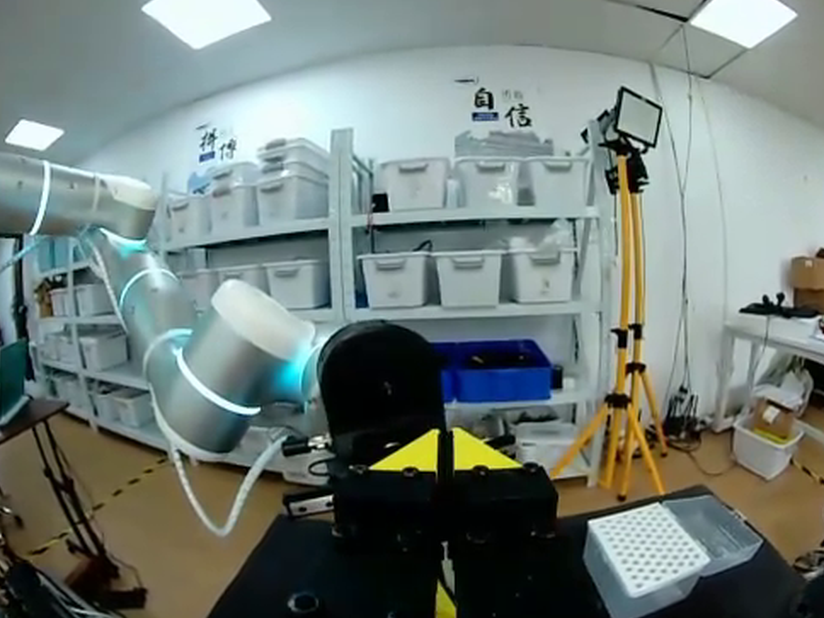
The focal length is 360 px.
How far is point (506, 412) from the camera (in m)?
1.99
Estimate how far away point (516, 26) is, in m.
1.71
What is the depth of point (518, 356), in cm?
187.5
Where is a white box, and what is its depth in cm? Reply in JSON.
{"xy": [394, 273], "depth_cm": 148.4}
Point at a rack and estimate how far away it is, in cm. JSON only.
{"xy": [348, 230], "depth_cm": 153.4}
